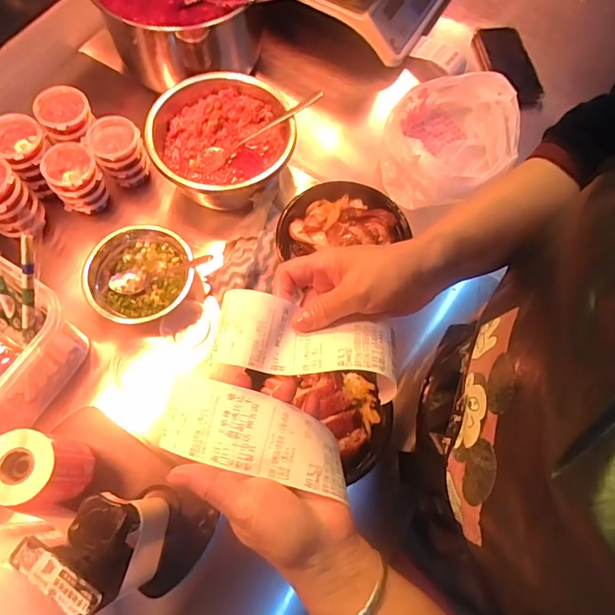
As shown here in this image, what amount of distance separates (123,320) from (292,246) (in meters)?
0.23

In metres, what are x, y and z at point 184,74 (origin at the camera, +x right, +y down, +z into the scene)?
(-0.192, -0.364, 0.696)

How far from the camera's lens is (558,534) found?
19.0 centimetres

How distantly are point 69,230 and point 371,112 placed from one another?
53.5 centimetres

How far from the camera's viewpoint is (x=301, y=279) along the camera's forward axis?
33.3 centimetres

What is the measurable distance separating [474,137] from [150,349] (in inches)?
23.53

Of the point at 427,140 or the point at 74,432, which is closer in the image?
the point at 74,432

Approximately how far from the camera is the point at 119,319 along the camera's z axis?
536 mm

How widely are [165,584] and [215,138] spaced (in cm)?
55.1

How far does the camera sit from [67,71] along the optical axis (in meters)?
0.77

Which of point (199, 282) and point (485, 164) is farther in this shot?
point (485, 164)

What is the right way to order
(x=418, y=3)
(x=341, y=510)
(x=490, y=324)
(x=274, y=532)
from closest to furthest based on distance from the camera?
(x=274, y=532) < (x=341, y=510) < (x=490, y=324) < (x=418, y=3)

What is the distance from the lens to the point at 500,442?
0.26m

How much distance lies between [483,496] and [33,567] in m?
0.32

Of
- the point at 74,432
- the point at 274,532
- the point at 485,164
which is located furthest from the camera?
the point at 485,164

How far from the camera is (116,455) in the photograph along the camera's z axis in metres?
0.50

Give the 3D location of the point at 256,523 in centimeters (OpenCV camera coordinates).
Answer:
(-3.0, 12.7, 26.3)

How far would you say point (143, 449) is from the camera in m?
0.51

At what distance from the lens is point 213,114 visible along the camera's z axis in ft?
2.04

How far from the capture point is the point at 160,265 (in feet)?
1.96

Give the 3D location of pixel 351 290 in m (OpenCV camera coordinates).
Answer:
(0.030, -0.011, 0.305)

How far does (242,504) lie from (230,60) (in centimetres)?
72.6
